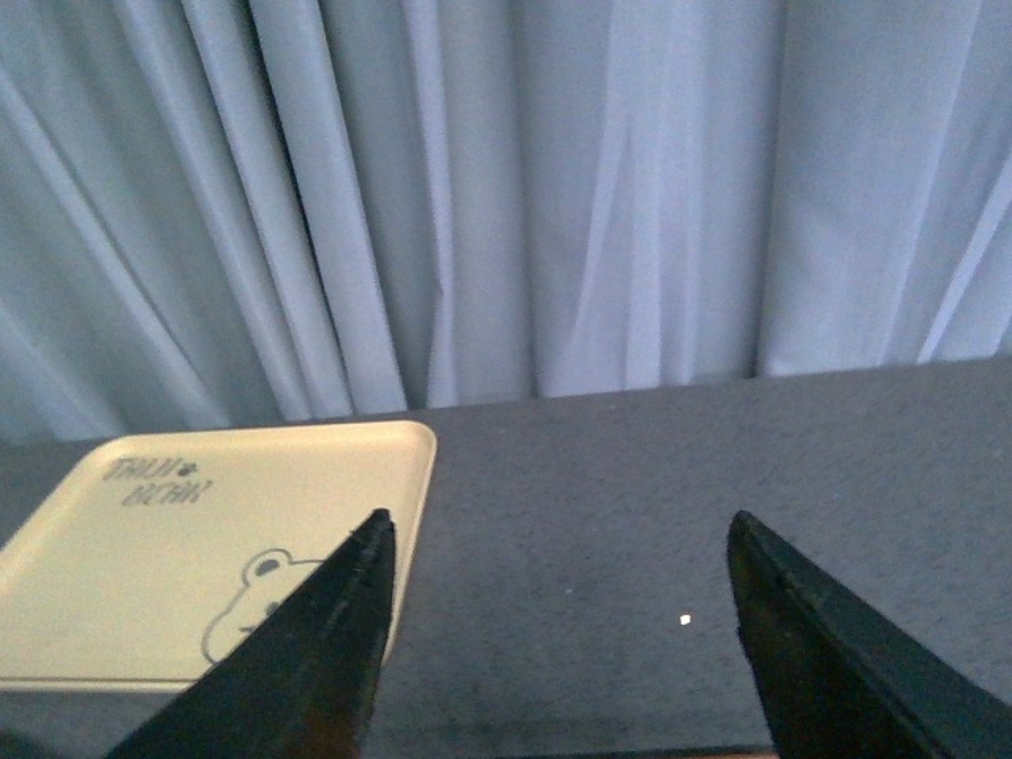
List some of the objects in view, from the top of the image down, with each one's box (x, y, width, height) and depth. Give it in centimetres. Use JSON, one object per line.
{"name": "gray curtain", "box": [0, 0, 1012, 441], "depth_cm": 43.8}
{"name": "beige plastic tray", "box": [0, 422, 436, 269], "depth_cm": 44.1}

